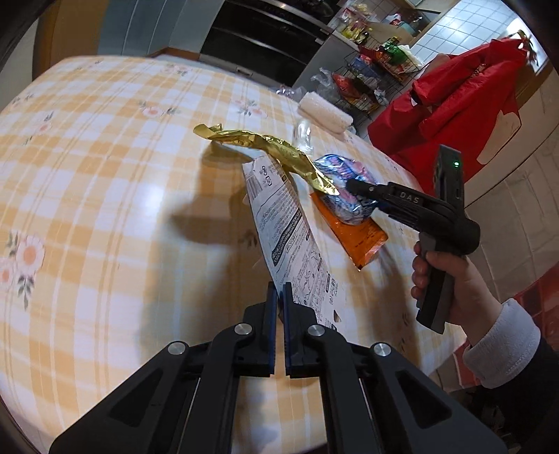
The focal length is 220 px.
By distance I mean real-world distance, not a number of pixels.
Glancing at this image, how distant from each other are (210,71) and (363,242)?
0.441m

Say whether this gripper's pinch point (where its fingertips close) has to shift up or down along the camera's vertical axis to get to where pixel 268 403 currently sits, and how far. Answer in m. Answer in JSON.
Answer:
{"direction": "down", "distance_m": 0.103}

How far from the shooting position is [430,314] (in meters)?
0.190

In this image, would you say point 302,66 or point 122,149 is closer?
point 122,149

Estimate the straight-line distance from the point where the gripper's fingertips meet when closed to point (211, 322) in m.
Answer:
0.063

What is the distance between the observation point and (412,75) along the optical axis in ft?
2.907

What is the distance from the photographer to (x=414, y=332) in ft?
0.857

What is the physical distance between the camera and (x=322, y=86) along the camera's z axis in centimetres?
123.9

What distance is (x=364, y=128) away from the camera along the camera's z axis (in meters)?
1.261

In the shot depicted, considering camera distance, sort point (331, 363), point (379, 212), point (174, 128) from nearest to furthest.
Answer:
point (331, 363), point (174, 128), point (379, 212)

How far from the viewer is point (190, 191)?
193 millimetres

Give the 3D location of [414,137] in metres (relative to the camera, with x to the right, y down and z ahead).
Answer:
(0.505, -0.351, 0.625)

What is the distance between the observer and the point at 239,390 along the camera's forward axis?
0.425 feet

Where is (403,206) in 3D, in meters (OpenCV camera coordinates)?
(0.131, -0.027, 0.197)

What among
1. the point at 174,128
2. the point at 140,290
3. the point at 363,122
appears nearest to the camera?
the point at 140,290

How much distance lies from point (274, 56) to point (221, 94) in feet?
5.388

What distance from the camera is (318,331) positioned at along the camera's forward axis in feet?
0.255

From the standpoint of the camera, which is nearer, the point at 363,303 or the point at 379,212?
the point at 363,303

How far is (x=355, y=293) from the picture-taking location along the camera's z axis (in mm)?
236

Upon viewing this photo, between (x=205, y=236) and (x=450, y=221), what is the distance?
0.785 ft

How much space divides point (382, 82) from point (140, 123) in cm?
144.4

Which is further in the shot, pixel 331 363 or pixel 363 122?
pixel 363 122

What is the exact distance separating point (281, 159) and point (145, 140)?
155mm

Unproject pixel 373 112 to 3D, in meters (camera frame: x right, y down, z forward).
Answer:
(0.644, -0.812, 1.189)

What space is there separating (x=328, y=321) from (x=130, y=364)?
177 millimetres

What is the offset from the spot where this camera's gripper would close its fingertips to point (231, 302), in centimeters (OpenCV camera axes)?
(-3.7, 2.2, 3.3)

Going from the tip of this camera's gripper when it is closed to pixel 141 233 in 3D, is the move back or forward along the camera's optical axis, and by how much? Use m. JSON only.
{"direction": "forward", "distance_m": 0.020}
